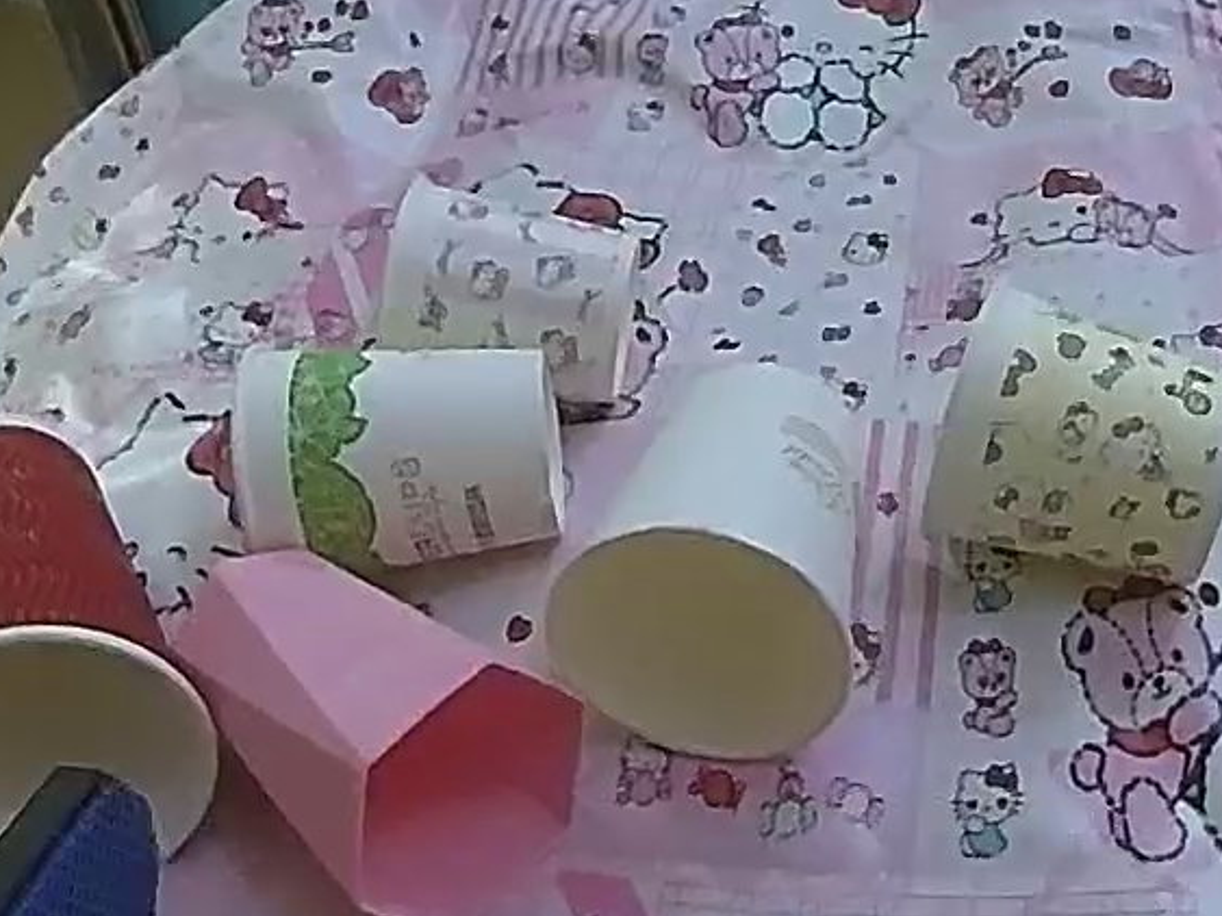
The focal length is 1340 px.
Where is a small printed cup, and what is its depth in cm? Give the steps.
Location: (1086, 448)
Endpoints: (1059, 561), (1121, 333)
Apparent size = √((1121 − 1059)² + (561 − 333)²) = 236 px
True size ≈ 5.8 cm
Depth = focal length × true size ÷ apparent size = 1340 × 5.8 ÷ 236 = 32.9 cm
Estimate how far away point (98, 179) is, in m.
0.552
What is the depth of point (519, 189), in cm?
51.4
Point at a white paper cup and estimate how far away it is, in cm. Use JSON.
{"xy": [702, 624], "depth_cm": 29.3}
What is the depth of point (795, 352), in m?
0.436
